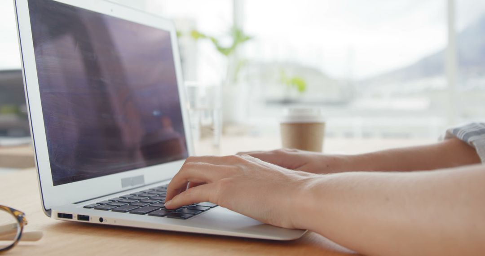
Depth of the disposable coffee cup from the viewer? 133.4 cm
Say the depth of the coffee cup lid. 133.2 cm
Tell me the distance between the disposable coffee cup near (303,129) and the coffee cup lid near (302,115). 2.9 cm
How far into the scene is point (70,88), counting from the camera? 94.4 cm
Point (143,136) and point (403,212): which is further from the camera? point (143,136)
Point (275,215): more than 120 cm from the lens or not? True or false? false
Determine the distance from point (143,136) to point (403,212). 53.1 cm
